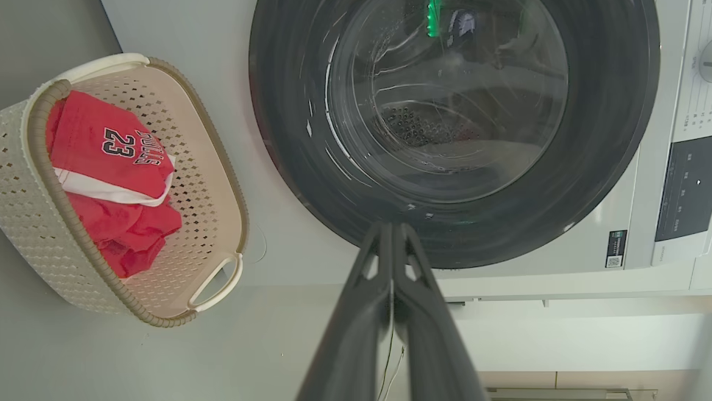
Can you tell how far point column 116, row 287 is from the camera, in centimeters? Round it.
Around 36 centimeters.

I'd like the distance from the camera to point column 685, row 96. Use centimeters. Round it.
Around 38 centimeters.

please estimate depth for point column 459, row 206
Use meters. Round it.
Around 0.49 meters.

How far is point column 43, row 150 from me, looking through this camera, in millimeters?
Around 317 millimeters.

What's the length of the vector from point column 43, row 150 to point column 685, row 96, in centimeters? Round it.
Around 67 centimeters.

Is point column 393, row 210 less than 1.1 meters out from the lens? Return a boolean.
True

